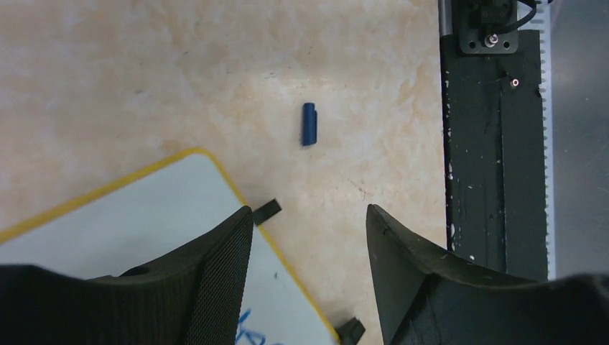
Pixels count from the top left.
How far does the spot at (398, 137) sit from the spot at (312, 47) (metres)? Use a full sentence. From the spot at (312, 47) to the spot at (398, 137) it is 0.128 metres.
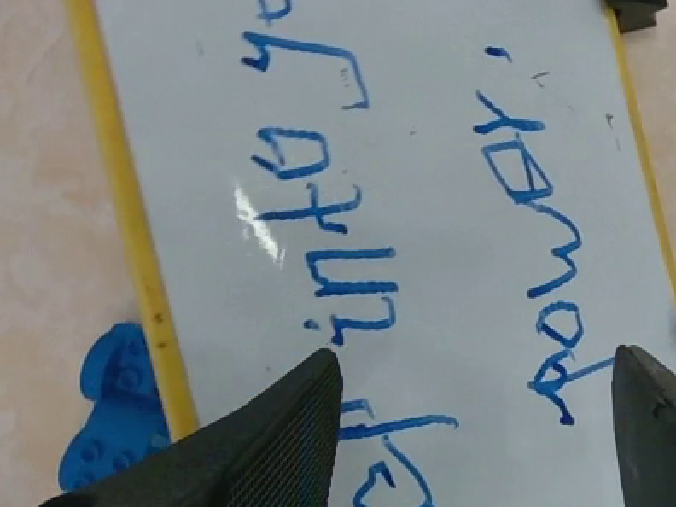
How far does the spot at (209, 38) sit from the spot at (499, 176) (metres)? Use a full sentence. From the spot at (499, 176) to the spot at (209, 38) it is 0.103 metres.
